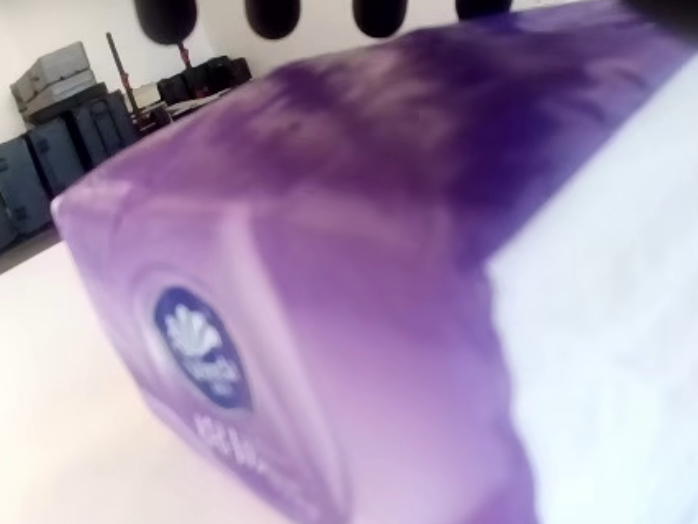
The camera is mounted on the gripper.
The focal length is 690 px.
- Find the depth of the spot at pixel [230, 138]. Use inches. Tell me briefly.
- Looks like 3.7 in.
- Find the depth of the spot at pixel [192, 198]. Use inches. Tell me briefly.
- Looks like 3.2 in.
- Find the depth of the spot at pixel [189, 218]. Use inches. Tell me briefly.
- Looks like 3.2 in.
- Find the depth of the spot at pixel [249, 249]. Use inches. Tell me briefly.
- Looks like 2.8 in.
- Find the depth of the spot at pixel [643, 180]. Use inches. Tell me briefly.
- Looks like 2.3 in.
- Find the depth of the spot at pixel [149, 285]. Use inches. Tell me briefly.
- Looks like 3.9 in.
